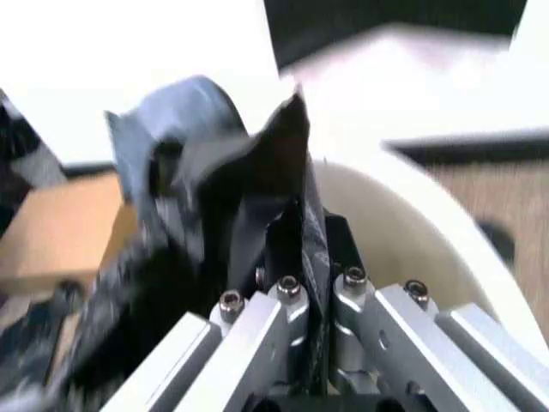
Looking through the camera, the point at (184, 73) is about 19 inches away.
The camera is separated from the point at (401, 152) by 20 inches.
Straight-line distance, the point at (401, 152) to the point at (184, 73): 16 inches.
